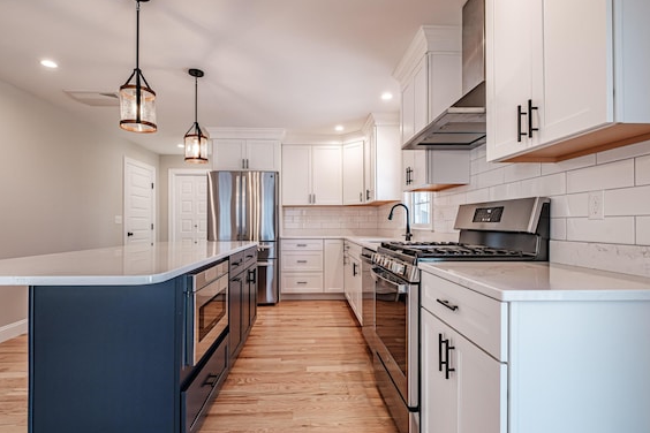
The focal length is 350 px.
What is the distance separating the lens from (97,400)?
1336 millimetres

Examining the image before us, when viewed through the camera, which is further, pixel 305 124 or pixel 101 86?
pixel 305 124

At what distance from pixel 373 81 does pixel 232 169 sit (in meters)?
2.38

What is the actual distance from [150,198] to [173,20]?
4.57m

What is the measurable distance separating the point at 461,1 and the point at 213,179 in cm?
340

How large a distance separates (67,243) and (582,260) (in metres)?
4.78

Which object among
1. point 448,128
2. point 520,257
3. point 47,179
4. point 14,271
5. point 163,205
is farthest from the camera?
point 163,205

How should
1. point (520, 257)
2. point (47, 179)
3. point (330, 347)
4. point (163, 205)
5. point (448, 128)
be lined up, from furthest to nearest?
point (163, 205), point (47, 179), point (330, 347), point (448, 128), point (520, 257)

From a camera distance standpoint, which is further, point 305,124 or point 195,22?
point 305,124

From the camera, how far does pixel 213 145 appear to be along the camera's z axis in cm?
476

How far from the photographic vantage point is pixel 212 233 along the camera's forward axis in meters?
4.47

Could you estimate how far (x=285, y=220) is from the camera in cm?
525

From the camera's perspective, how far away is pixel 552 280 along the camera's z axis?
1030 millimetres

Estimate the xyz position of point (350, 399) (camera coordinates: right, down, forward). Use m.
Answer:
(0.15, 1.09, 2.04)

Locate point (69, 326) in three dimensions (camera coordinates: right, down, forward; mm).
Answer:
(-976, 421, 1332)

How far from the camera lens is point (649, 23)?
0.89 m

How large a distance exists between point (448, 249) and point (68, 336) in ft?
5.68

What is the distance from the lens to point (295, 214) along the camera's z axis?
525 centimetres

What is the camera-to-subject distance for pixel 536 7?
1.17 meters

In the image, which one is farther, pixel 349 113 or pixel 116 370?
pixel 349 113

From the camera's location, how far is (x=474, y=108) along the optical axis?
1.56 metres

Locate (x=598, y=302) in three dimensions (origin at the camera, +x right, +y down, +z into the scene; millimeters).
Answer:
(699, 220, 872)

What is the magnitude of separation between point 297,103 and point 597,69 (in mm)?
3073
